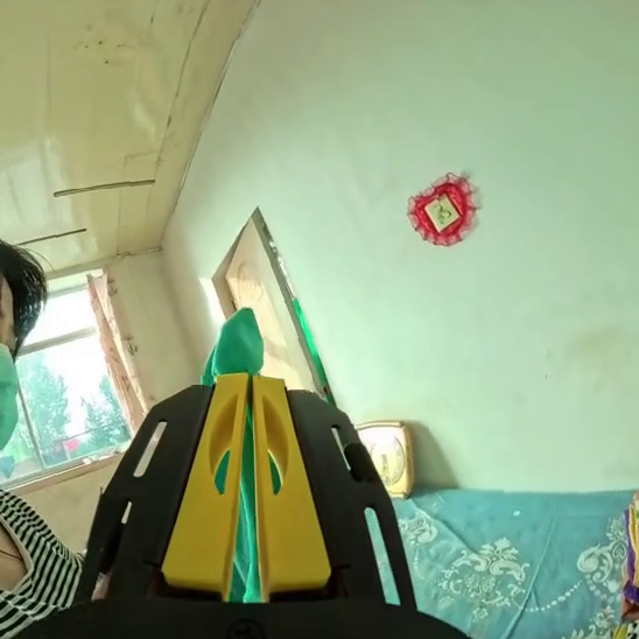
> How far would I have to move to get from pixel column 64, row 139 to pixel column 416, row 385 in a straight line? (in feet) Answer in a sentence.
I get 8.5 ft.
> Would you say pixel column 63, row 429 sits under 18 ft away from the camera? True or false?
true
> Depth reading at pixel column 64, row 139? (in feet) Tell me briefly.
About 5.3 ft from the camera.
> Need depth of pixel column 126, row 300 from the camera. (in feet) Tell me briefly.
10.6 ft.
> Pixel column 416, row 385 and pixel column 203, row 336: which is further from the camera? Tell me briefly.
pixel column 203, row 336
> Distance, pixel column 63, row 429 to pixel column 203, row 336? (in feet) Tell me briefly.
Approximately 6.1 ft.
